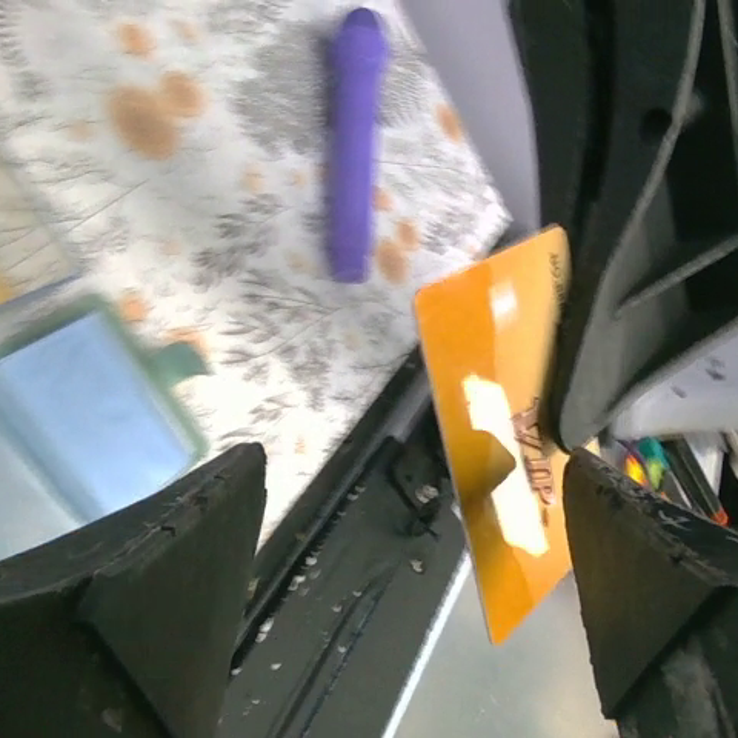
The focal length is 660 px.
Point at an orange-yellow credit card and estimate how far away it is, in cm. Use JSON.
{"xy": [489, 311], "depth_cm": 14.3}
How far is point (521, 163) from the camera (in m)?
0.74
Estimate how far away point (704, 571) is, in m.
0.08
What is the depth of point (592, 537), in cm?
12.3
